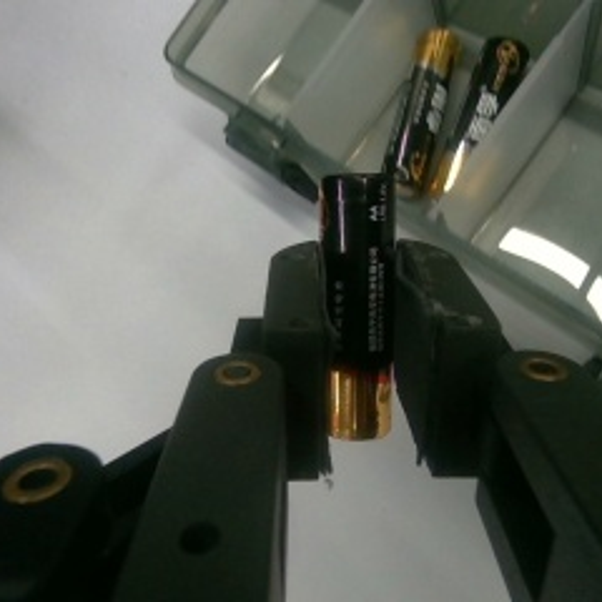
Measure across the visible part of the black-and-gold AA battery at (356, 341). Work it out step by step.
True span ≈ 4.4 cm
Edges: (356, 174), (356, 437)
Span in the image = 437 - 174 = 263 px
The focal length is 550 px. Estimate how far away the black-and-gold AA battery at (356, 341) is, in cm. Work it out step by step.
Depth = focal length · true span / span in the image = 550 · 4.4 / 263 = 9.2 cm
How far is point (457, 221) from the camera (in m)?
0.136
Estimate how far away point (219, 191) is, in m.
0.190
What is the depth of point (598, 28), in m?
0.128
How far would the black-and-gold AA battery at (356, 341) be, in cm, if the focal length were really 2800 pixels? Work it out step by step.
Depth = focal length · true span / span in the image = 2800 · 4.4 / 263 = 46.8 cm
